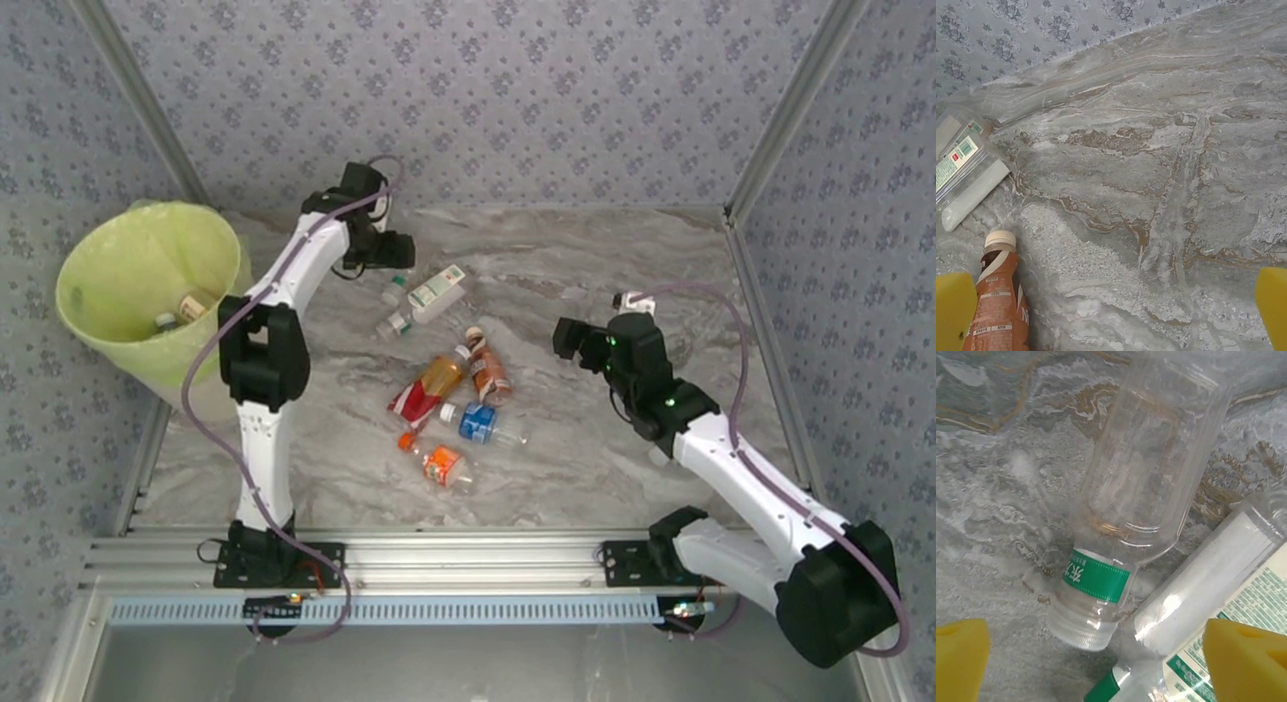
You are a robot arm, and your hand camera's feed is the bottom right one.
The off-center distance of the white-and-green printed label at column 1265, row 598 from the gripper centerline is 0.086 metres right.
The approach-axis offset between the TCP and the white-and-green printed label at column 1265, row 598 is 0.046 metres.
